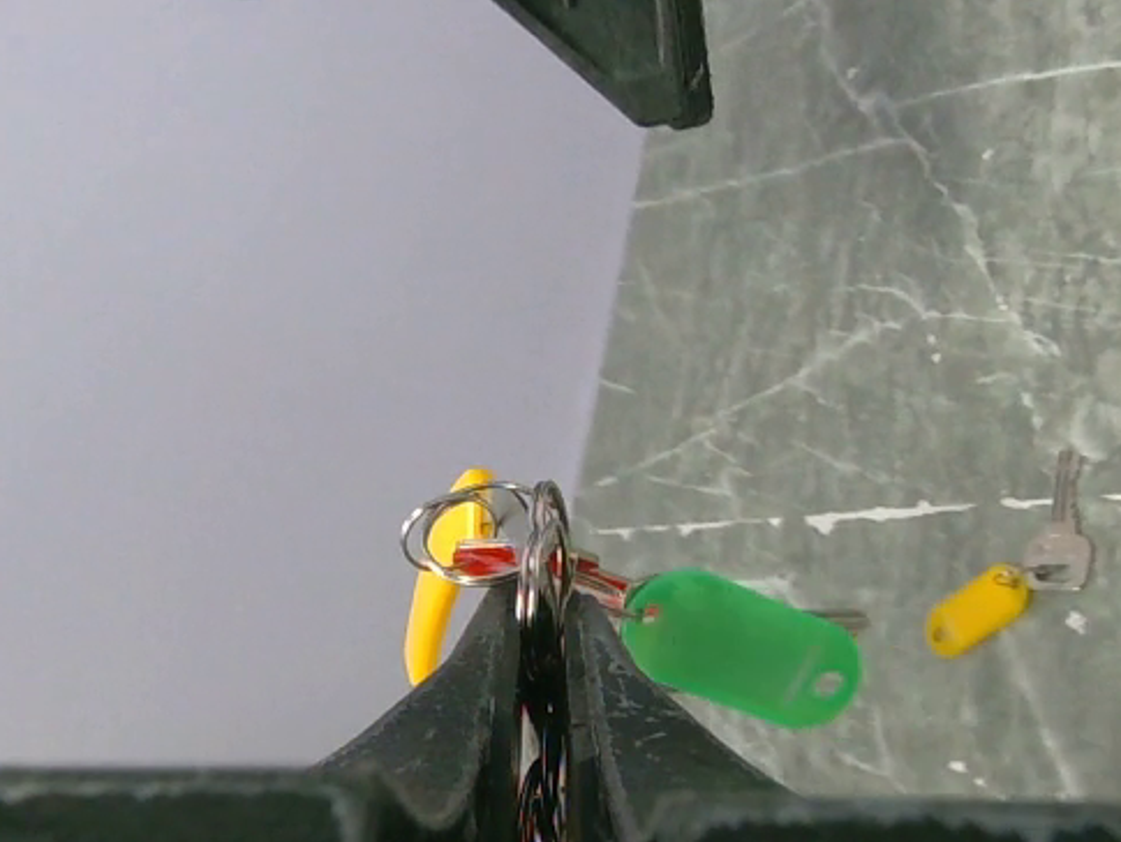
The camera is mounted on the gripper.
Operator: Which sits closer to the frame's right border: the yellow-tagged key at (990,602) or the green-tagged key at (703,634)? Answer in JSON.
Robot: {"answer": "the yellow-tagged key"}
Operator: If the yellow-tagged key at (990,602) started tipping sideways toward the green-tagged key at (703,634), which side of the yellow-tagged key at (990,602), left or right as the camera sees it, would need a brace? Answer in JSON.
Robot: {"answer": "left"}
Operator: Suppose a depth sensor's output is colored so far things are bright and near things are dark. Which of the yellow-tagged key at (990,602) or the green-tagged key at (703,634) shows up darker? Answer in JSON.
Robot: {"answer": "the green-tagged key"}
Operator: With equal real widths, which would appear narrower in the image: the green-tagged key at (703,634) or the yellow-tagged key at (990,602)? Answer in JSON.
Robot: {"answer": "the yellow-tagged key"}
